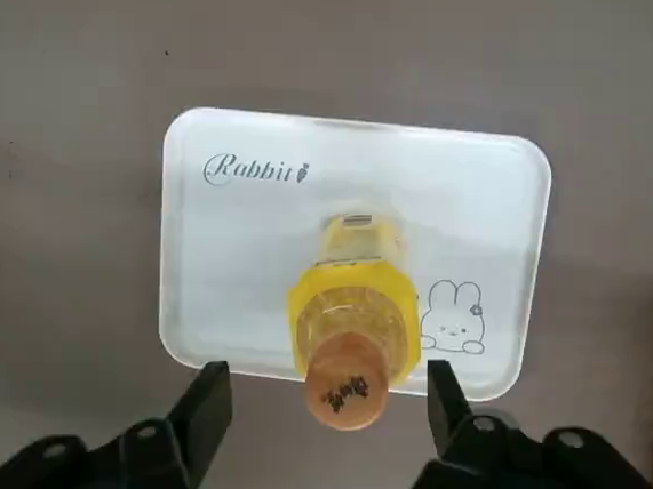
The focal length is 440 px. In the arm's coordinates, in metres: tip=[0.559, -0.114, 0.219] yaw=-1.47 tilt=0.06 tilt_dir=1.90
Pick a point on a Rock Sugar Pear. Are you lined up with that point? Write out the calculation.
Rock Sugar Pear: pixel (353, 323)
Going straight down, the gripper lands at: (331, 371)
Error right in the picture ≈ 0.007 m
Error up in the picture ≈ 0.010 m
Picture right, in the arm's axes = (cos(yaw), sin(yaw)) = (cos(-1.47), sin(-1.47)) = (0.101, -0.995)
Picture up, in the arm's axes = (-sin(yaw), cos(yaw)) = (0.995, 0.101)
Move = error right · picture right + error up · picture up = 0.007 · (0.101, -0.995) + 0.010 · (0.995, 0.101) = (0.011, -0.006) m
Goal = tip + move = (0.559, -0.114) + (0.011, -0.006) = (0.570, -0.120) m
Distance to move = √(0.011² + (-0.006)²) = 0.013 m
Lined up (within 0.02 m)? 0.013 < 0.02, so yes
